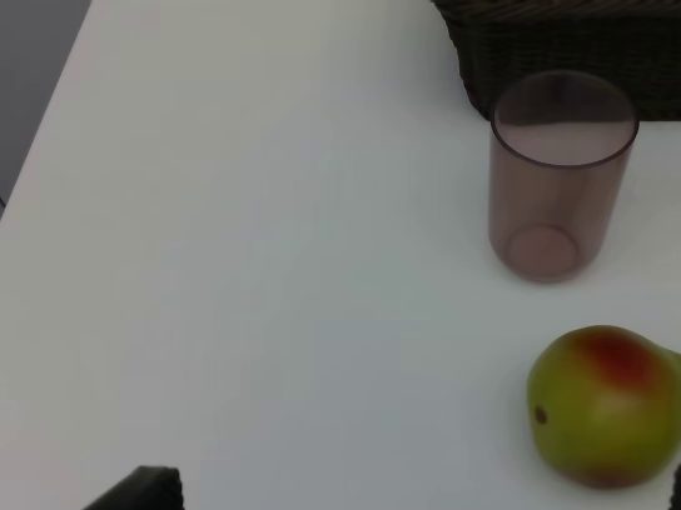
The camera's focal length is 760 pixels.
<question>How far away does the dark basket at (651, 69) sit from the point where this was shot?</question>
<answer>The camera depth at the dark basket at (651, 69) is 45.8 cm.</answer>
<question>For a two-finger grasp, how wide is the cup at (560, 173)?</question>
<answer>The cup at (560, 173) has a width of 6.6 cm.</answer>
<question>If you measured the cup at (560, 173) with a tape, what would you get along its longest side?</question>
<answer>The true length of the cup at (560, 173), not its pixel size, is 11.0 cm.</answer>
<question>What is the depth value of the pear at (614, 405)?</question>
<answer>The camera depth at the pear at (614, 405) is 31.7 cm.</answer>
